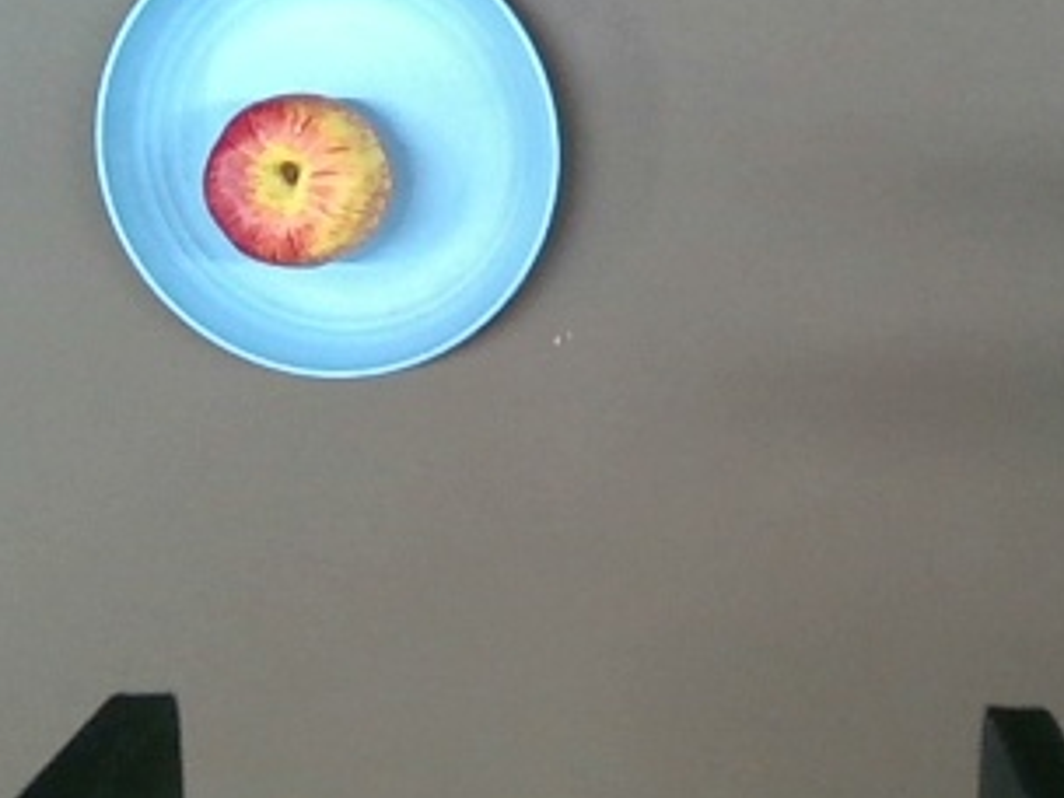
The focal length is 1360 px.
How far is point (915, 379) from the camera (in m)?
0.614
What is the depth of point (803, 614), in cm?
63.6
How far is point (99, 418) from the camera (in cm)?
62.4
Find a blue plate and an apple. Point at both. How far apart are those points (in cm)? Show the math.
Blue plate: pixel (320, 1), depth ≈ 58.2 cm
Apple: pixel (295, 166), depth ≈ 53.7 cm
Gap across the image ≈ 7.4 cm
Depth gap = 58.2 − 53.7 = 4.5 cm
Distance = √(gap across the image² + depth gap²) = √(7.4² + 4.5²) = 8.7 cm
